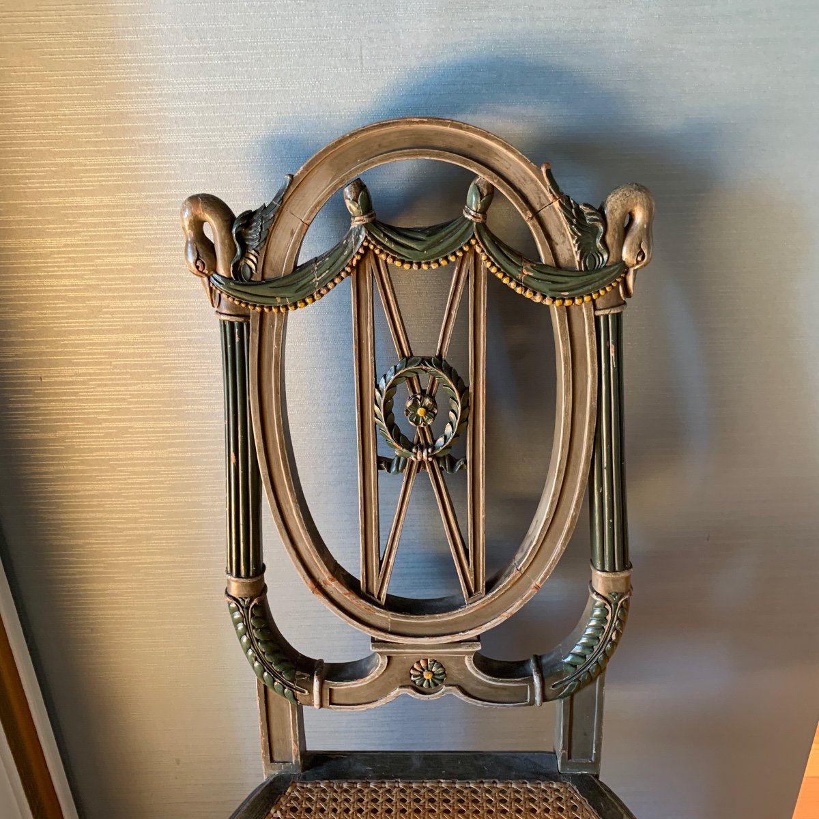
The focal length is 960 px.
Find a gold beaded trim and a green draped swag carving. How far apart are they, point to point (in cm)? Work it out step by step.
Gold beaded trim: pixel (426, 266), depth ≈ 83.6 cm
Green draped swag carving: pixel (437, 254), depth ≈ 83.3 cm
Difference across the image ≈ 1.4 cm
Depth difference = 83.6 − 83.3 = 0.3 cm
Straight-line distance = √(difference across the image² + depth difference²) = √(1.4² + 0.3²) = 1.4 cm
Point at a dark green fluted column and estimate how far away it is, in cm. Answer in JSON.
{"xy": [240, 454], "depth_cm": 88.6}
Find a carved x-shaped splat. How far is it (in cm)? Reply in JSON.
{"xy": [423, 435], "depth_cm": 89.3}
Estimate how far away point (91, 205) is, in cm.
94.3
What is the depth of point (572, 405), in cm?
87.4
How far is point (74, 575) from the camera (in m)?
1.098
